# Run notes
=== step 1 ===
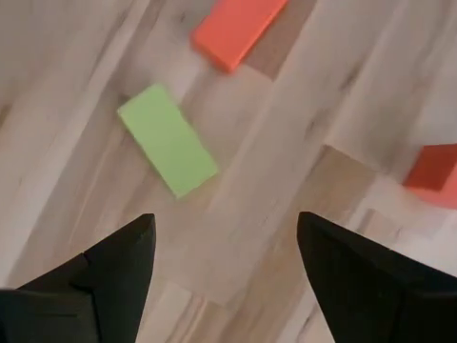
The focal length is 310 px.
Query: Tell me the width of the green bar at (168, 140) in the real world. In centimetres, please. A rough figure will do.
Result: 3 cm
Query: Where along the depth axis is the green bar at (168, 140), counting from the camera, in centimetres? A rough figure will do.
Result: 17 cm
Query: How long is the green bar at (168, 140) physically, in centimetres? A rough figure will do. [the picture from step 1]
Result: 6 cm
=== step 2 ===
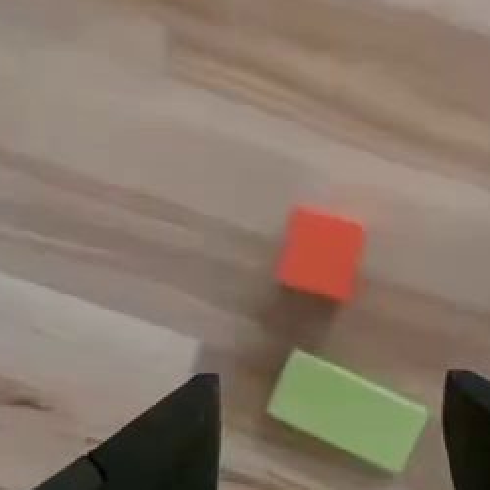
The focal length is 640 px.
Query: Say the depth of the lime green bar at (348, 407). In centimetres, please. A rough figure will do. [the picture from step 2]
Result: 26 cm
